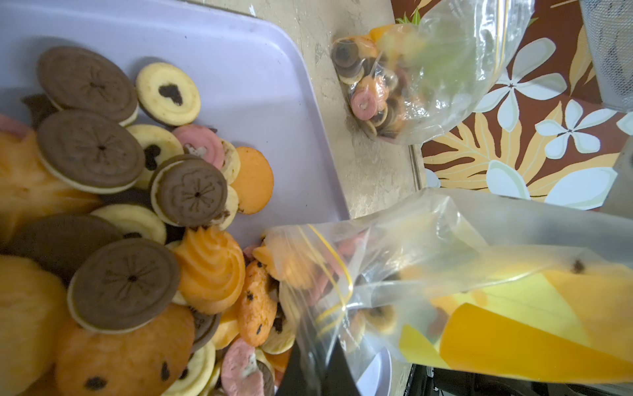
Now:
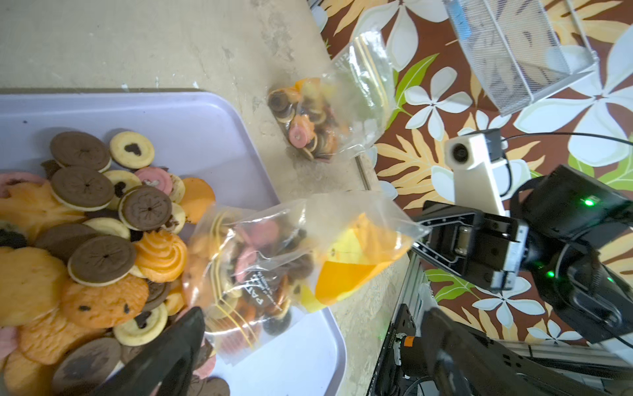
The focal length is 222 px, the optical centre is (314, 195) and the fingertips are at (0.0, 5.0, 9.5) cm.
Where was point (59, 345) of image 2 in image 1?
out of view
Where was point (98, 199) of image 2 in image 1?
[119, 175]
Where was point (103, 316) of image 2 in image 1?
[128, 392]
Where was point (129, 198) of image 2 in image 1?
[168, 176]
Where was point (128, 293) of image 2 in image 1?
[167, 341]
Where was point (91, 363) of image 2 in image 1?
out of view
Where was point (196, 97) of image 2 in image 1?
[255, 27]
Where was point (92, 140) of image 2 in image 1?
[110, 69]
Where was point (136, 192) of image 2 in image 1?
[179, 167]
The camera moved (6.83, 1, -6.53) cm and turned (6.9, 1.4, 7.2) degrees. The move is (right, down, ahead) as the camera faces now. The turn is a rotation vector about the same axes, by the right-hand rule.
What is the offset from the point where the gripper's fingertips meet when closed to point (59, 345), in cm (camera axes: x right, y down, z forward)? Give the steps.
Same point in image 1: out of view, so can't triangulate
Estimated depth ≈ 12.6 cm
Right of the camera ≈ -14.6 cm
Down from the camera ≈ 8.0 cm
From the fingertips = (right, down, depth) - fingertips = (-14.6, 8.0, 12.6) - (0.0, 5.0, 9.5) = (-14.6, 3.0, 3.1) cm
Is that point where the fingertips would close? no
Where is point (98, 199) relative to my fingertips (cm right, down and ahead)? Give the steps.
Same point in image 1: (119, 175)
Lens distortion: small
Corrected for the turn = (119, 175) rotated by (-6.9, -1.4, -7.2) degrees = (109, 227)
Disparity in y = 227 - 199 = 28 px
Pixels from centre = 227 - 195 = 32 px
Depth = (focal length * move down - pixels from centre * move ahead) / disparity = (222 * 1 - 32 * (-6.53)) / 28 = (222 - (-208.96)) / 28 = 430.96 / 28 = 15.4 cm
Right of the camera = (x - centre x) * depth / focal length = (98 - 314) * 15.4 / 222 = -15.0 cm
Down from the camera = (y - centre y) * depth / focal length = (199 - 195) * 15.4 / 222 = 0.3 cm
From the fingertips = (right, down, depth) - fingertips = (-15.0, 0.3, 15.4) - (0.0, 5.0, 9.5) = (-15.0, -4.7, 5.9) cm
Is that point where the fingertips would close? no
